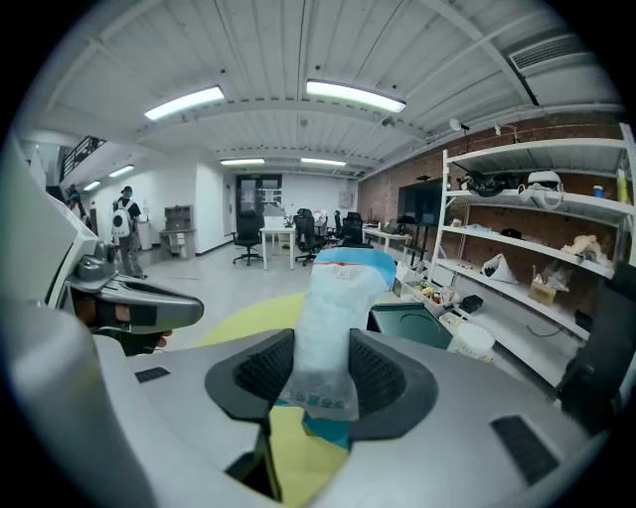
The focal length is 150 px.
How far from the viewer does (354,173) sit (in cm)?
549.1

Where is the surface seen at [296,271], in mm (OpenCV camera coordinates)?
(-501, 272, 2920)

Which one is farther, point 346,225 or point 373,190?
point 373,190

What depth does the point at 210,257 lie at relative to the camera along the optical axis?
3.420 metres

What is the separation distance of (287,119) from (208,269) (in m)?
3.502

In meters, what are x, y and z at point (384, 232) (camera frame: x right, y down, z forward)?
(1.459, -0.589, 3.396)

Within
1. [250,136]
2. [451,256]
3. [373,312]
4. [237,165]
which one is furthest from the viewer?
[237,165]

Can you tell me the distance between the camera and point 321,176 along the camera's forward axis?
216.05 inches

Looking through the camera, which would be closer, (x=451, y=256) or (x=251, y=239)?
(x=451, y=256)

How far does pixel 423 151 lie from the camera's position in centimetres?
242.8

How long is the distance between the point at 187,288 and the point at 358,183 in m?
6.375

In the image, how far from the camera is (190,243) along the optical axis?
3.148 metres

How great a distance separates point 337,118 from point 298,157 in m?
1.830

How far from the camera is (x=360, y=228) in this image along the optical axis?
344.1cm

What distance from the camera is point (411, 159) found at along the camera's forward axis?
2.876 meters

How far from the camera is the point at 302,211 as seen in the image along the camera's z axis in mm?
2906

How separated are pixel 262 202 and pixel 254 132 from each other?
2852 millimetres
